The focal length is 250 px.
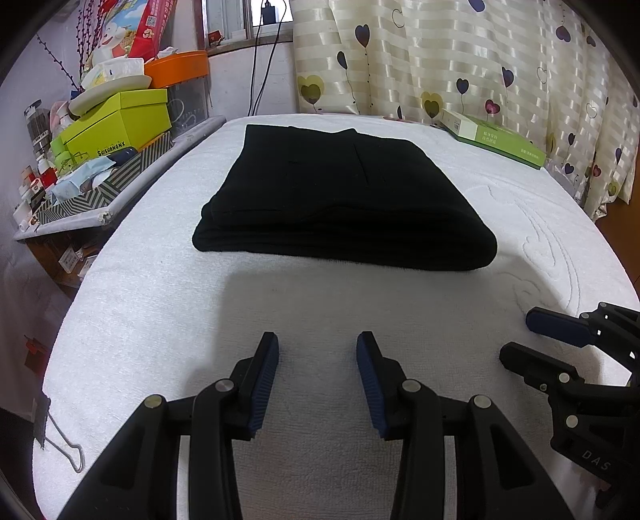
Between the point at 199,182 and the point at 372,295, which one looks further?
the point at 199,182

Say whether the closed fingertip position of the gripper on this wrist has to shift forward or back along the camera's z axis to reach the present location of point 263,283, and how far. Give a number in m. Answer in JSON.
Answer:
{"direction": "forward", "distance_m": 0.020}

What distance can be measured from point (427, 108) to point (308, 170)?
549 mm

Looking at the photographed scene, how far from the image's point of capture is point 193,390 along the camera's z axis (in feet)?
0.349

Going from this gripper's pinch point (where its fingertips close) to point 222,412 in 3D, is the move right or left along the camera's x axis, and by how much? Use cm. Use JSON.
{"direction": "left", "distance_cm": 2.9}

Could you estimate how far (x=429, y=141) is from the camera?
1.131 ft

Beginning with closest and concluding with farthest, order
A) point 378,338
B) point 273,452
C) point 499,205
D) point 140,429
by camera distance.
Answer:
point 140,429 < point 273,452 < point 378,338 < point 499,205

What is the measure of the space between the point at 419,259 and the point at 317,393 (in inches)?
4.11

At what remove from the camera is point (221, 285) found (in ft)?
0.491

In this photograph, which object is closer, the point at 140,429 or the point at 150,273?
the point at 140,429

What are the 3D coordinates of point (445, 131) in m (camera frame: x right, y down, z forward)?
(0.276, -0.309, 0.408)

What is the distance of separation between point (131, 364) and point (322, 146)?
0.253 meters

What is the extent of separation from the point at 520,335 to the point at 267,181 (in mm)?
212

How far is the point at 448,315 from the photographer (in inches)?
5.26

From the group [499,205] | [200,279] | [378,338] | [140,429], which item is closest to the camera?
[140,429]

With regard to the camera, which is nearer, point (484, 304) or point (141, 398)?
point (141, 398)

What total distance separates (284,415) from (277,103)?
694 mm

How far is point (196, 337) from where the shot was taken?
0.414 feet

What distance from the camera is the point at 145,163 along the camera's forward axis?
32.6 centimetres

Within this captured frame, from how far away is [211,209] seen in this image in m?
0.151

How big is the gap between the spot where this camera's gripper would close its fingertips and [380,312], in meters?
0.040

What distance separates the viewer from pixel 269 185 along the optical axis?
0.539 feet

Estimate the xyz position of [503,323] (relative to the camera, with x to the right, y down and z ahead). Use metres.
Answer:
(0.124, 0.032, 0.127)

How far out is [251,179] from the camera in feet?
0.583

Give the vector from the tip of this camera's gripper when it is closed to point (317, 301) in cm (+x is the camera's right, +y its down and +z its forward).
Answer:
(0.1, -2.0, 1.2)

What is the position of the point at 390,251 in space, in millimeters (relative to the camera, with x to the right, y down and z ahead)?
(48, -15, 153)

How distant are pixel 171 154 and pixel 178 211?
0.945ft
